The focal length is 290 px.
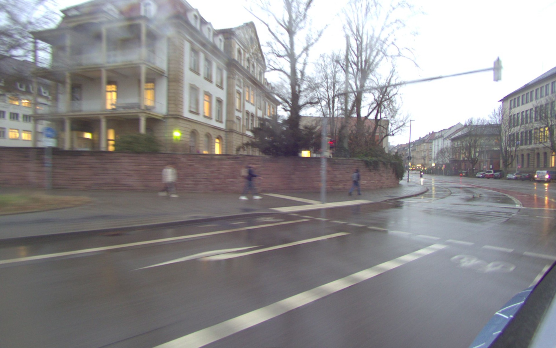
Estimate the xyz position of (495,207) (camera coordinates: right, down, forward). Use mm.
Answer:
(9976, 1610, 12944)

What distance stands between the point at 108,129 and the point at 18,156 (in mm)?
16236

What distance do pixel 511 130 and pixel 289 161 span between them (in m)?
76.1

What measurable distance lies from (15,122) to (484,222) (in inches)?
3018

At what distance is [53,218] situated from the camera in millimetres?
8191

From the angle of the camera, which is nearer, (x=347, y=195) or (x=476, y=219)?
(x=476, y=219)

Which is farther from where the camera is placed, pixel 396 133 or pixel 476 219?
pixel 396 133

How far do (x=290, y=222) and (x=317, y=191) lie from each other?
294cm

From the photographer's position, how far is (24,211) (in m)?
8.72

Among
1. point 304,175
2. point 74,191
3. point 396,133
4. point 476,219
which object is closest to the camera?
point 476,219

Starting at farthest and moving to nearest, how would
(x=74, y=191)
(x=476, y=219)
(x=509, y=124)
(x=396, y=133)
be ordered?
(x=509, y=124) → (x=396, y=133) → (x=74, y=191) → (x=476, y=219)

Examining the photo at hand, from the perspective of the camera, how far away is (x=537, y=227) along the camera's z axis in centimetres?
821

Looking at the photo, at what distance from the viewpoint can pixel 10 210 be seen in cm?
862

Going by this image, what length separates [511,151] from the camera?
69.0 meters

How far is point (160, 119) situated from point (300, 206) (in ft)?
70.3

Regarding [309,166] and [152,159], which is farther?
[309,166]

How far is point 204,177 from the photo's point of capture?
55.7 ft

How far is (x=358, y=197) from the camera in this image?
17.2m

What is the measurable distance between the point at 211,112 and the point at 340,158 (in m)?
19.9

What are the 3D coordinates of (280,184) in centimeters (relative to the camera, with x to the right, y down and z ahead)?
(42, 88, 1853)

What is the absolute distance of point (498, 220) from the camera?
9268 millimetres

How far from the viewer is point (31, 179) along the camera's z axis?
16.5 metres

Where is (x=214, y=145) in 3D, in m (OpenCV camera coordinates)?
(-7.46, -3.05, 35.93)
